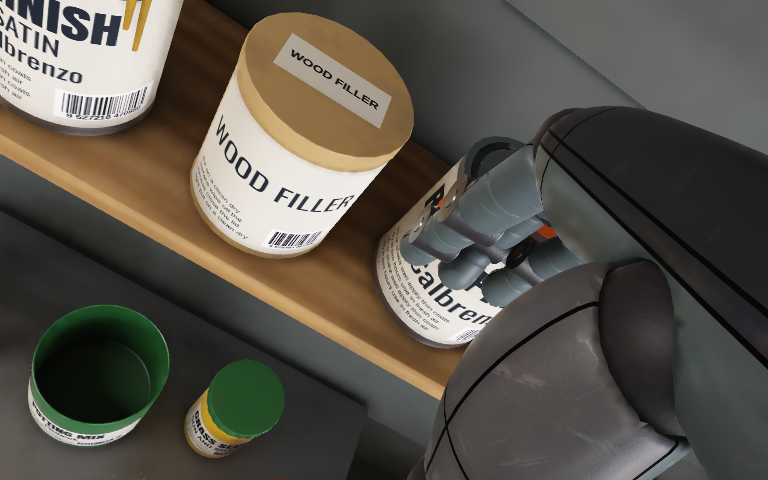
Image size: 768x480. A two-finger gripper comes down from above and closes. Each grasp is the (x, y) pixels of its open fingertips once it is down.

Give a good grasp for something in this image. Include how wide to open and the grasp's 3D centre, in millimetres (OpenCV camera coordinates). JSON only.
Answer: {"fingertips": [[10, 361], [56, 368]], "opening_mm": 48, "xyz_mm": [-412, 148, 680]}

